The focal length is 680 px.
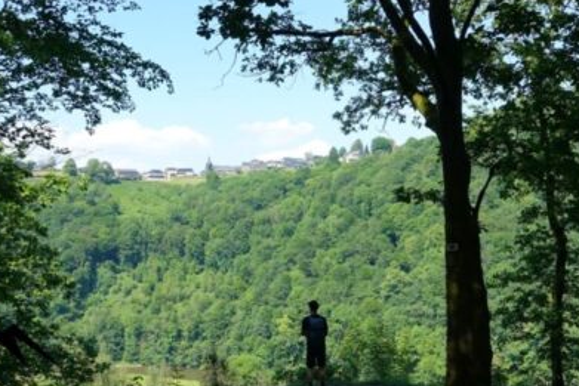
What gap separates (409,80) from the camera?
39.4ft

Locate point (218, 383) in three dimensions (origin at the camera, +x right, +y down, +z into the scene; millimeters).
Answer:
(-1721, 4663, 16780)

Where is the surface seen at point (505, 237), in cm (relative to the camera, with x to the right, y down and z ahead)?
(1725, 352, 5370)

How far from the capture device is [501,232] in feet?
216

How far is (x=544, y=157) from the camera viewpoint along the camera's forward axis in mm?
12190

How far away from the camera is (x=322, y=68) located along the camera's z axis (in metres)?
14.8

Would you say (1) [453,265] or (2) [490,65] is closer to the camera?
(1) [453,265]

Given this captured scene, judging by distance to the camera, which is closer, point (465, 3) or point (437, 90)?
point (437, 90)

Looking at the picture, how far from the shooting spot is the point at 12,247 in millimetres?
19102

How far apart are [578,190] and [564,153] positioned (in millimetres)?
800

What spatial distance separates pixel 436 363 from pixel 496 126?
35.6m

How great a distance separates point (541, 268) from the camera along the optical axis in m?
18.1

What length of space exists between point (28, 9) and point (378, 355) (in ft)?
74.2

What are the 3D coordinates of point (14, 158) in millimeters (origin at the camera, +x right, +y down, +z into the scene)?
(-6280, -786, 15747)

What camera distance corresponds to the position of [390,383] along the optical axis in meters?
17.9

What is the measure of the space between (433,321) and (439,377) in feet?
168

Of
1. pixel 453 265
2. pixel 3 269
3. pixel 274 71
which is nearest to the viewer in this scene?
pixel 453 265

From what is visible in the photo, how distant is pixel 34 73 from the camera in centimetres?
1170

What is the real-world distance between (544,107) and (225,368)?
10362 mm

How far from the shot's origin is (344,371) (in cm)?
2826

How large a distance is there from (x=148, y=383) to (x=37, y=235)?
5461mm

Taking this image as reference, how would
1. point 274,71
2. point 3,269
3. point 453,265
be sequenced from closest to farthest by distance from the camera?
point 453,265, point 274,71, point 3,269

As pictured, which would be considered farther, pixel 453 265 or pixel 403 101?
pixel 403 101
